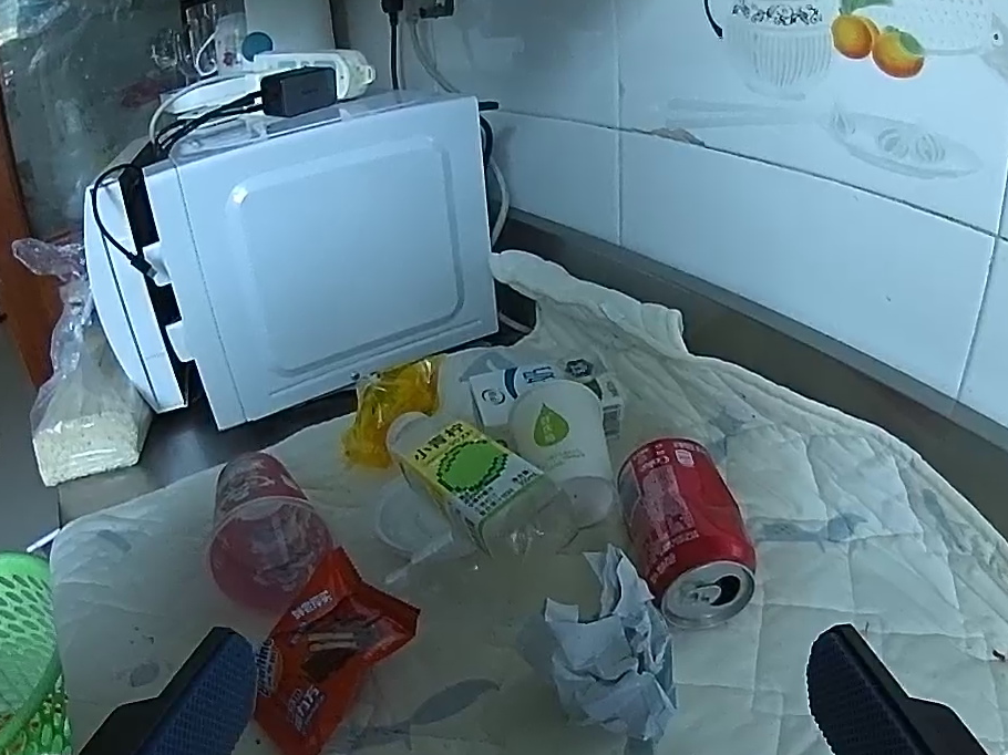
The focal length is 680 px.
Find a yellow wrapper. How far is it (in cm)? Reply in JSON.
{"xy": [396, 403], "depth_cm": 50.6}
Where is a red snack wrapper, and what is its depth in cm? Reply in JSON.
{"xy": [326, 663], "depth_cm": 33.4}
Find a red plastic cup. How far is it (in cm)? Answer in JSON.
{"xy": [268, 536], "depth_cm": 38.2}
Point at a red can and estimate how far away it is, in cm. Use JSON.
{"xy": [684, 530], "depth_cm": 36.0}
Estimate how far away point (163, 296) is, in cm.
55.6
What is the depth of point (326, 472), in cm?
52.3
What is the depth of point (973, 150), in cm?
29.0
